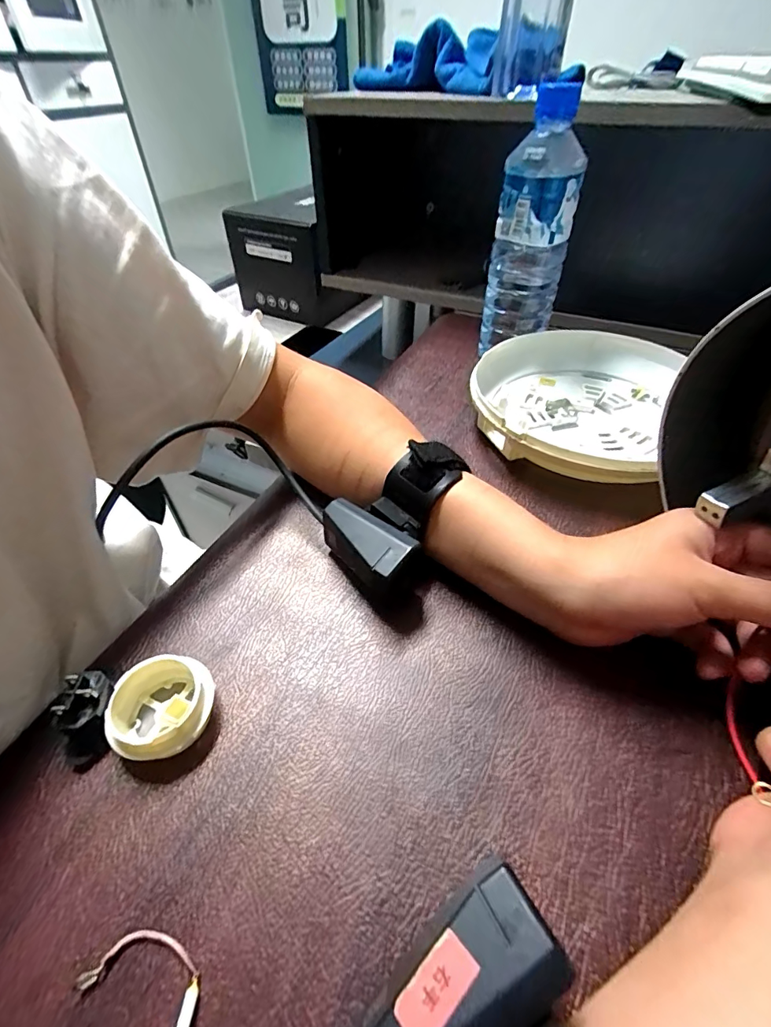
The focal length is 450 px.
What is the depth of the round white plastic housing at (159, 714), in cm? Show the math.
Edges: (105, 709), (213, 709)
Real span ≈ 5.2 cm
Apparent span = 213 - 105 = 108 px
Depth = focal length × real span / apparent span = 450 × 5.2 / 108 = 21.7 cm
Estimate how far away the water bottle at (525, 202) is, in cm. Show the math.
Edges: (565, 81), (504, 341)
Real span ≈ 24.2 cm
Apparent span = √((565 - 504)² + (341 - 81)²) = 267 px
Depth = focal length × real span / apparent span = 450 × 24.2 / 267 = 40.8 cm
